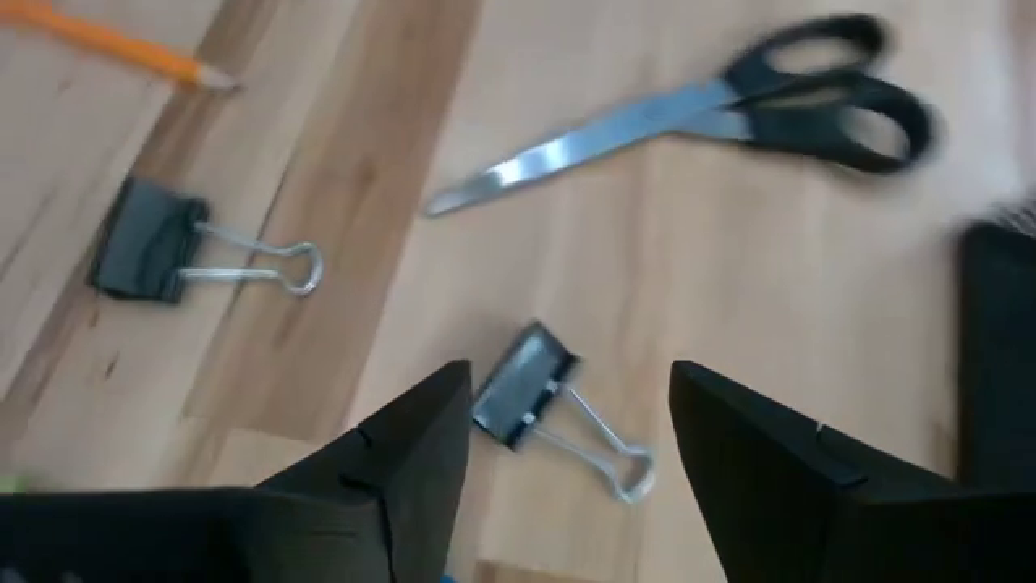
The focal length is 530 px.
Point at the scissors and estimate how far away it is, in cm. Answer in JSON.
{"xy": [721, 107], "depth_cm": 19.5}
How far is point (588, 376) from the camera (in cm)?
15.9
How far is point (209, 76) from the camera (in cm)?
17.0
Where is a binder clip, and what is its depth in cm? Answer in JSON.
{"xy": [530, 379], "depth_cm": 15.1}
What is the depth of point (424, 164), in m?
0.175
